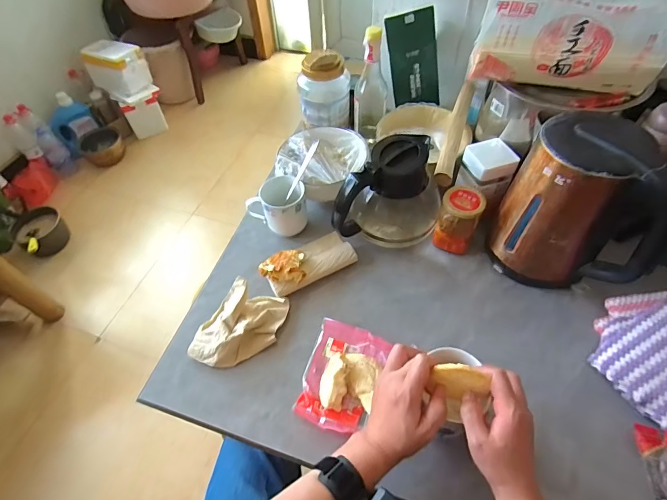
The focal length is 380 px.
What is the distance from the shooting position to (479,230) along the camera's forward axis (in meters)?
0.680

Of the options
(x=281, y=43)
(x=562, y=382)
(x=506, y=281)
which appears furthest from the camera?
(x=281, y=43)

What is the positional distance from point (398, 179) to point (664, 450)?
0.473m

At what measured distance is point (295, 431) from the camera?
20.34 inches

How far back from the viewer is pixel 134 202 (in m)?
1.638

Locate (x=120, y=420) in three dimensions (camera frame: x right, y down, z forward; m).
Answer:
(-0.619, 0.494, 1.084)

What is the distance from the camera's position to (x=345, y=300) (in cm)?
63.4

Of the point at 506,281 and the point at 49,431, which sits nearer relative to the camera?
the point at 506,281

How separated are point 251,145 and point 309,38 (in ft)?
3.284

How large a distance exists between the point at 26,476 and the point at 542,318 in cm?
132.4

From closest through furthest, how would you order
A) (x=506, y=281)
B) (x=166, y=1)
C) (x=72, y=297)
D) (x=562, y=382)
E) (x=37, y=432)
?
(x=562, y=382), (x=506, y=281), (x=37, y=432), (x=72, y=297), (x=166, y=1)

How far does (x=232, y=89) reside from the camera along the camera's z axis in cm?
221.0

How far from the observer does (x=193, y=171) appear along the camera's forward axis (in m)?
1.725

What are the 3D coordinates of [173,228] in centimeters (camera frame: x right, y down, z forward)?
(-66.0, -8.9, 152.6)

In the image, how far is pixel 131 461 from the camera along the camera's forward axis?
3.332 ft

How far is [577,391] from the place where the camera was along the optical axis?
0.534 m

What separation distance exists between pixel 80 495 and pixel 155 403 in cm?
73.7

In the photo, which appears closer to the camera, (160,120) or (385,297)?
(385,297)

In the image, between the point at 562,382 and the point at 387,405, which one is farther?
the point at 562,382

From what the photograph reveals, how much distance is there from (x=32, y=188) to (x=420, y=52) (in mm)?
1707

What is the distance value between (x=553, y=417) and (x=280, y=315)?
15.83 inches

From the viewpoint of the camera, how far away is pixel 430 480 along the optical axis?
1.591 feet

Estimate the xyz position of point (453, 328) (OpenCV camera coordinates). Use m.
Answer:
(0.185, 0.121, 0.599)
